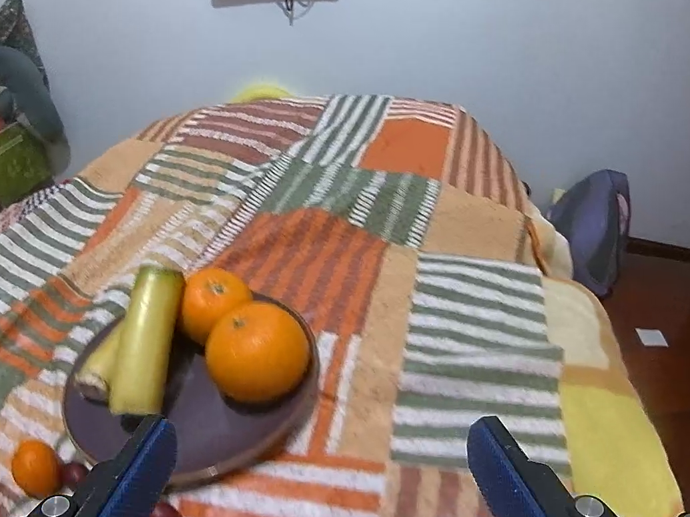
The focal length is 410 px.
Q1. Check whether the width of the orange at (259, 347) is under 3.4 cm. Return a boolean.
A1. False

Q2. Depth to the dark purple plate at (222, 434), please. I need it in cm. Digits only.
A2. 25.2

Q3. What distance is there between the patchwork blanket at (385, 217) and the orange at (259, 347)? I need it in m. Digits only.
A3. 0.277

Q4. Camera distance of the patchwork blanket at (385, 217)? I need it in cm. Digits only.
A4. 46.2

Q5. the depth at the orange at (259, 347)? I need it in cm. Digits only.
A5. 24.5

